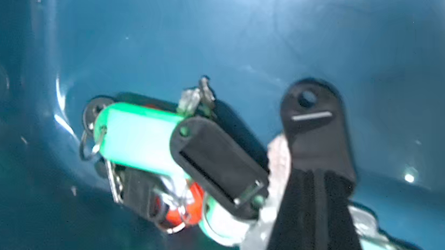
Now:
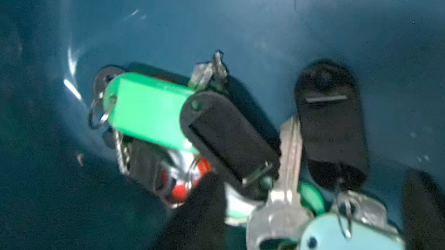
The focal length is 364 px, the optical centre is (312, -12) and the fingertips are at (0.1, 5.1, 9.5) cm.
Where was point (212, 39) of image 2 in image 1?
[197, 64]
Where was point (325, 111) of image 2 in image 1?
[311, 128]
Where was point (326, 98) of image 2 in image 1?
[311, 115]
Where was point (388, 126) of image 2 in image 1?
[374, 137]
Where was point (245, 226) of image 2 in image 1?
[239, 246]
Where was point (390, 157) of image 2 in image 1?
[377, 167]
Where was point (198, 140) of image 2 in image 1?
[189, 165]
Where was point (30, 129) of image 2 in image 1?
[23, 165]
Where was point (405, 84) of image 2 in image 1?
[388, 97]
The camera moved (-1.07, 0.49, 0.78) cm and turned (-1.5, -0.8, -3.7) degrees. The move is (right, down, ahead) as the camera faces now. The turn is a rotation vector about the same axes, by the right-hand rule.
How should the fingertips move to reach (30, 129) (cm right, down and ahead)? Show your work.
Match in image 1: (23, 165)
Lens distortion: small
Without the rotation = (23, 165) rotated by (1.5, 0.8, 3.7) degrees = (24, 133)
Disparity in x = 24 - 30 = -6 px, too small to triangulate
Depth ~ 13.7 cm
Right of the camera ~ -10.6 cm
Down from the camera ~ 5.0 cm
Offset = (right, down, depth) - fingertips = (-10.6, 5.0, 13.7) - (0.1, 5.1, 9.5) = (-10.7, -0.1, 4.2) cm
Between the fingers? no
